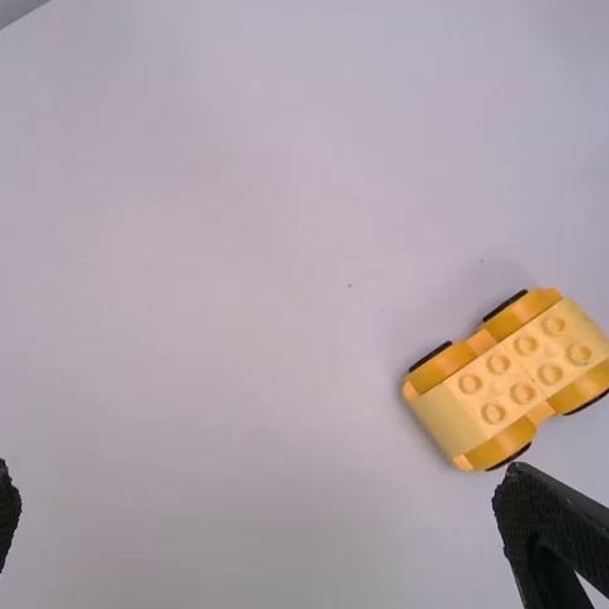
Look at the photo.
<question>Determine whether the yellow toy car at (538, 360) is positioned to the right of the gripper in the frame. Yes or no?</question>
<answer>yes</answer>
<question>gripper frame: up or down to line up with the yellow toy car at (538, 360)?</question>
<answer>The gripper should go down.</answer>
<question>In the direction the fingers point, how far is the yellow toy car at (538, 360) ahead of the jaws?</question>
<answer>The yellow toy car at (538, 360) is 12.1cm ahead.</answer>
